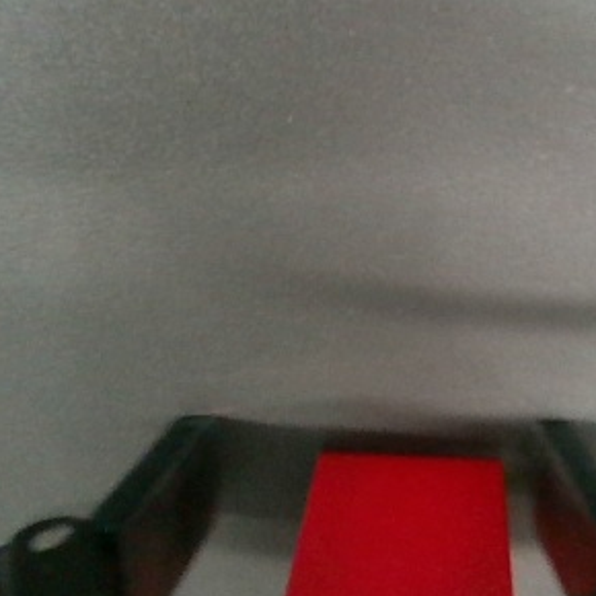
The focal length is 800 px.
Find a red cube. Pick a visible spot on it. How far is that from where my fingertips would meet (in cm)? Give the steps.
Where the fingertips would meet: pixel (357, 469), depth ≈ 16.4 cm
Red cube: pixel (401, 562), depth ≈ 12.3 cm
Forward = object depth − fingertip depth = 12.3 − 16.4 = -4.1 cm
Right of the fingertips ≈ 0.9 cm
Down from the fingertips ≈ 0.0 cm
Total distance = √(forward² + right² + down²) = √((-4.1)² + 0.9² + 0.0²) = 4.2 cm
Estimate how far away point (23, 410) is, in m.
0.147
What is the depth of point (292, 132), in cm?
13.0
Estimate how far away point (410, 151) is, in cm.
13.0
